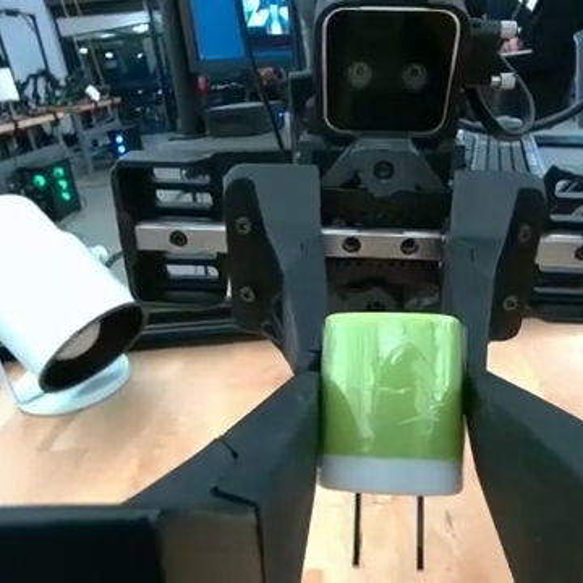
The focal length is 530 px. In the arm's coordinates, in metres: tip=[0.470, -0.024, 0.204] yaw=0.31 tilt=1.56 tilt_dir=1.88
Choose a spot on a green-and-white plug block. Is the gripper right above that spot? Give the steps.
Green-and-white plug block: at (392, 404)
Spot straight below the gripper: (389, 388)
Offset right in the image ≈ 0.000 m
Offset up in the image ≈ -0.009 m
Image right, in the arm's axes = (cos(yaw), sin(yaw)) = (cos(0.31), sin(0.31)) = (0.952, 0.305)
Image up, in the arm's axes = (-sin(yaw), cos(yaw)) = (-0.305, 0.952)
Move = offset right × image right + offset up × image up = 0.000 × (0.952, 0.305) + (-0.009) × (-0.305, 0.952) = (0.003, -0.009) m
Goal = tip + move = (0.470, -0.024) + (0.003, -0.009) = (0.473, -0.033) m
Distance to move = √(0.003² + (-0.009)²) = 0.009 m
Lined up (within 0.02 m)? 0.009 < 0.02, so yes
